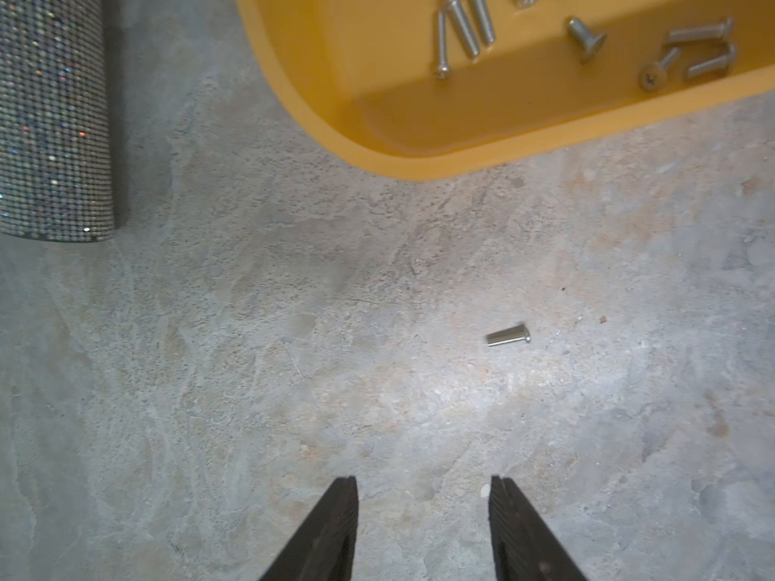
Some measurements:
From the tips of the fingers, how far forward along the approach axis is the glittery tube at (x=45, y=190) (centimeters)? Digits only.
7.7
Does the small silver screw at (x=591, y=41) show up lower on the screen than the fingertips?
no
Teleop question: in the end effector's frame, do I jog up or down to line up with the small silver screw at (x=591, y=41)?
up
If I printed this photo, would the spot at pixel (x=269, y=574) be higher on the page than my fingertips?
no
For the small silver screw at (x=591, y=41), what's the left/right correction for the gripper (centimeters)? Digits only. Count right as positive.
6.9
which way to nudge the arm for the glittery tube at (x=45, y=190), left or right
left
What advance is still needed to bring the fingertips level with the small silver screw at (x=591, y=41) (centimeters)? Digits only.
10.6
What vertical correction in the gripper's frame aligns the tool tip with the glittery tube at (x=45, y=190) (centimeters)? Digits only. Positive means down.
-6.6
